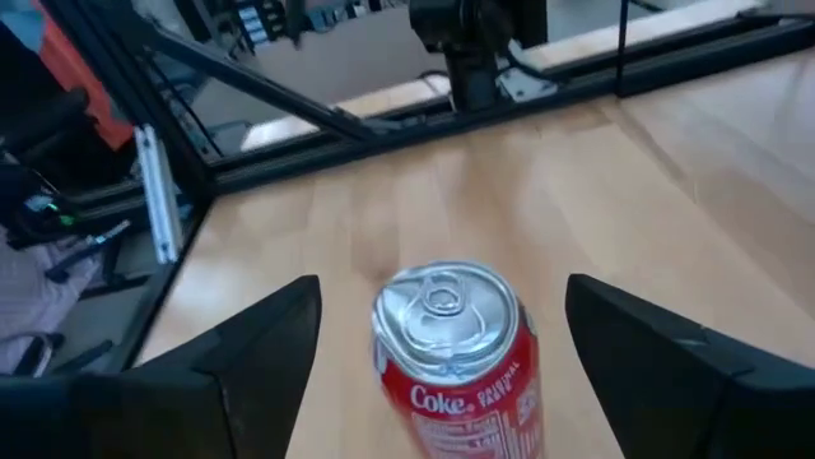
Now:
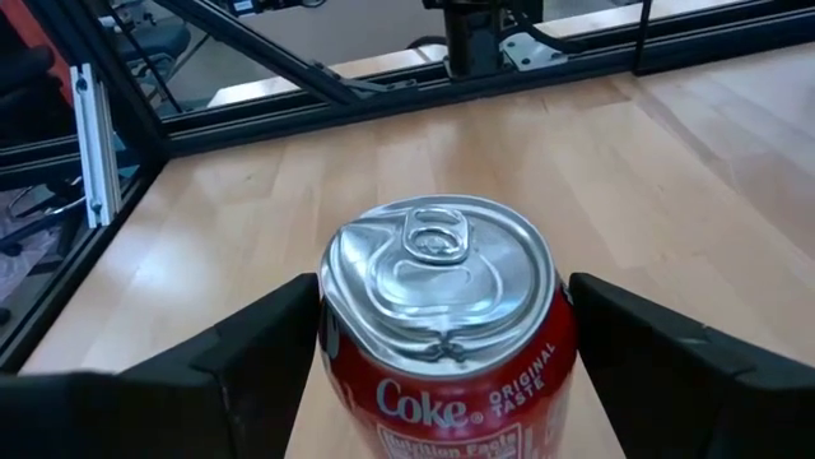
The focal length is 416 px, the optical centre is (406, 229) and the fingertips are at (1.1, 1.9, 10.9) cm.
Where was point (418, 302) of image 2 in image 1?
[434, 340]
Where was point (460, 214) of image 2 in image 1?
[460, 276]
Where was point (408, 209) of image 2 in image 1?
[426, 273]
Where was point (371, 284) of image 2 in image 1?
[405, 329]
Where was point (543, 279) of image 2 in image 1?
[511, 320]
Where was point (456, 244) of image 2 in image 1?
[456, 300]
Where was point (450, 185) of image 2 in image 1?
[457, 208]
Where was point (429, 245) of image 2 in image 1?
[440, 302]
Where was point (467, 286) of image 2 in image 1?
[462, 329]
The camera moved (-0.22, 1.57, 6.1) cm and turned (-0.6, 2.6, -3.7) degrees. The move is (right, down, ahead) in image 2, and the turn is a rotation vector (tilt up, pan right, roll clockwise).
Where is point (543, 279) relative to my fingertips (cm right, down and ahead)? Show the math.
Same point in image 1: (511, 320)
Lens distortion: small
Corrected for the turn = (511, 320) rotated by (0.6, -2.6, 3.7) degrees = (485, 320)
Parallax in x = 485 - 543 = -58 px
Pixels from centre = 485 - 406 = 79 px
Depth = (focal length · move right - pixels from centre · move ahead) / parallax = (416 · (-0.22) - 79 · 6.1) / (-58) = (-91.52 - 481.9) / (-58) = -573.42 / (-58) = 9.9 cm
Right of the camera = (x - centre x) · depth / focal length = (543 - 406) · 9.9 / 416 = 3.3 cm
Down from the camera = (y - centre y) · depth / focal length = (279 - 229) · 9.9 / 416 = 1.2 cm
Offset = (right, down, depth) - fingertips = (3.3, 1.2, 9.9) - (1.1, 1.9, 10.9) = (2.2, -0.7, -1.0) cm
If I closed now, would that point be between the fingertips? maybe
